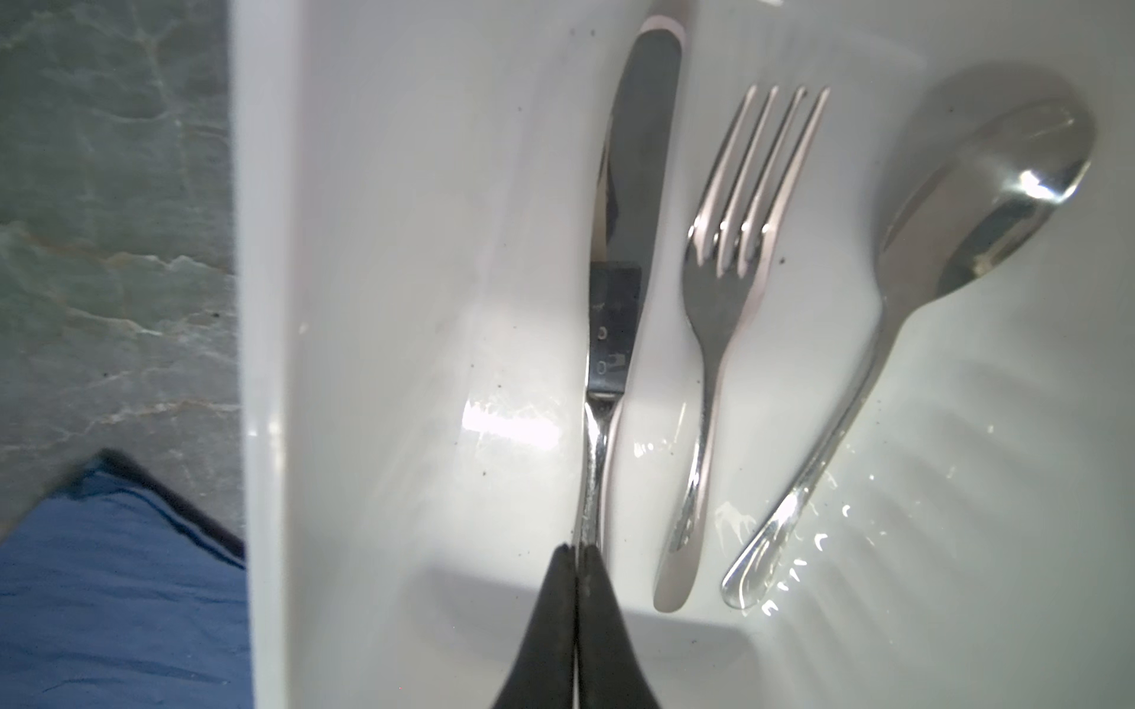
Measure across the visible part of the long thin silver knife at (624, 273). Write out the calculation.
Real size ≈ 1.5 cm
Opposite edges: (590, 268), (647, 277)
Apparent size = √((647 - 590)² + (277 - 268)²) = 58 px
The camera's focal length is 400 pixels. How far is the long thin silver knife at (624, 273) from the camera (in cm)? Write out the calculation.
Distance from the camera = focal length × real size / apparent size = 400 × 1.5 / 58 = 10.3 cm
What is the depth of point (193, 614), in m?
0.159
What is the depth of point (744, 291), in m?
0.108
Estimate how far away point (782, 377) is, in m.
0.119
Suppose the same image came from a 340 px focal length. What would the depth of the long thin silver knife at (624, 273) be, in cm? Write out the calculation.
Distance from the camera = focal length × real size / apparent size = 340 × 1.5 / 58 = 8.8 cm
